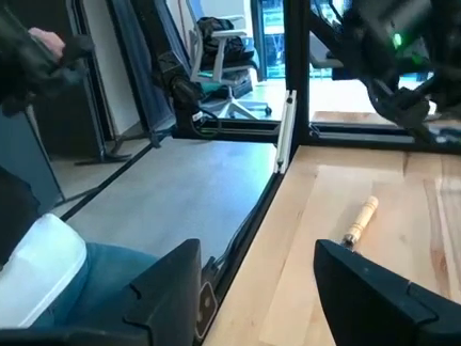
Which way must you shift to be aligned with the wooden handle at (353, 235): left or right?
Right.
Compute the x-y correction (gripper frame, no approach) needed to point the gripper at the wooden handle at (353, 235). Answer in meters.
Move 0.143 m right and 0.146 m down.
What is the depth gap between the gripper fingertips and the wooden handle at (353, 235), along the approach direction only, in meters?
Around 0.289 m forward.
